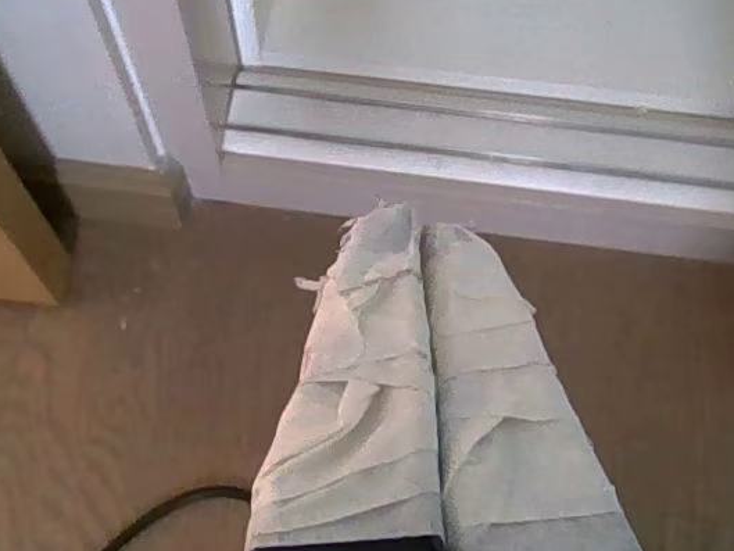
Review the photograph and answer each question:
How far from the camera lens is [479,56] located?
2.686 feet

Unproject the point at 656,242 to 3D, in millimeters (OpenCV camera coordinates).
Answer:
(254, -30, 810)

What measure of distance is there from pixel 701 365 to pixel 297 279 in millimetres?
353

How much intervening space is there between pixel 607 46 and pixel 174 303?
0.45m

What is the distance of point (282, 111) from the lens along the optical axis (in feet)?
2.60

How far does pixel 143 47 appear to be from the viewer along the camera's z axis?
626mm

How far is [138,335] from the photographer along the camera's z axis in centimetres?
77.2

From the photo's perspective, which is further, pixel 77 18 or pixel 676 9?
pixel 676 9

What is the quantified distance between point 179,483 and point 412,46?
0.43 metres

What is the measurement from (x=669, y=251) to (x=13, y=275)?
22.09 inches

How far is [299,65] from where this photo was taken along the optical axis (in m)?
0.81

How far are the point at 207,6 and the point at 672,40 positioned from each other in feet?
1.39

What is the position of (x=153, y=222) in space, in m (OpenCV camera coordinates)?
(-0.194, -0.049, 0.811)

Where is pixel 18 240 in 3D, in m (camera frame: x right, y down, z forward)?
(-0.258, -0.026, 0.656)

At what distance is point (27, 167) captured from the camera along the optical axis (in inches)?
29.79

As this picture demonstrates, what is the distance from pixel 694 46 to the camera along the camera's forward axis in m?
0.83

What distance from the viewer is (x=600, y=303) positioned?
0.80m

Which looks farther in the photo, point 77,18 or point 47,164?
point 47,164

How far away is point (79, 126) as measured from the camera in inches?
27.74

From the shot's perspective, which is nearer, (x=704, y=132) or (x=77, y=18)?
(x=77, y=18)

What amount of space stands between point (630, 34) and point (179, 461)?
548 mm
